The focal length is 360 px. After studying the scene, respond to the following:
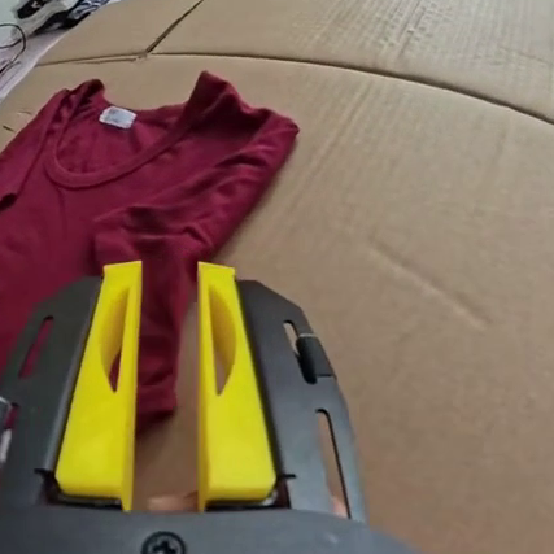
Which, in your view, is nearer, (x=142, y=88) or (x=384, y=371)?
(x=384, y=371)

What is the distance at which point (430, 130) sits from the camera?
78.7 cm

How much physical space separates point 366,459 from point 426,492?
11.1 cm

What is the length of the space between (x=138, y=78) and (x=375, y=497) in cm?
155.8

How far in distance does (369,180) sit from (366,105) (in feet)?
0.798

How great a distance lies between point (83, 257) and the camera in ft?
2.843

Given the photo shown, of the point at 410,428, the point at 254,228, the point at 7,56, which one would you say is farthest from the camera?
the point at 7,56

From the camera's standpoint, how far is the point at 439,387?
1.855ft

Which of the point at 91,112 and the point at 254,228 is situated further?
the point at 91,112

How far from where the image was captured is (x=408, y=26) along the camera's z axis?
3.153ft

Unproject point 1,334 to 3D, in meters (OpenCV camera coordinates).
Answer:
(-0.793, 0.173, 0.831)

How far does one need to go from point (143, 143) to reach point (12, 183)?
0.659 meters

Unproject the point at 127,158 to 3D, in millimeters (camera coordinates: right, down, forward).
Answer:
(-442, -370, 1001)

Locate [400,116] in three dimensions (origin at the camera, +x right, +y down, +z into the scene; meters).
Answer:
(0.315, -0.377, 0.827)

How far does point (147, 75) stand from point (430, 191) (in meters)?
1.165

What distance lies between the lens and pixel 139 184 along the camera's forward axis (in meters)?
0.926

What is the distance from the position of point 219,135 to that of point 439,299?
66.7cm

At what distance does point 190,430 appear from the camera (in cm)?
62.9

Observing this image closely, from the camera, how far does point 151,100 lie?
116.3 cm

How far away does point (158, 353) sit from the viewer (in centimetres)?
68.7

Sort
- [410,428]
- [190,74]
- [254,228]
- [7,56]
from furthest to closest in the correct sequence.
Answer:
[7,56] > [190,74] > [254,228] > [410,428]

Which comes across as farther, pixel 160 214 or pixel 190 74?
pixel 190 74

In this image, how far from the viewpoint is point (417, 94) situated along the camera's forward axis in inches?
33.15
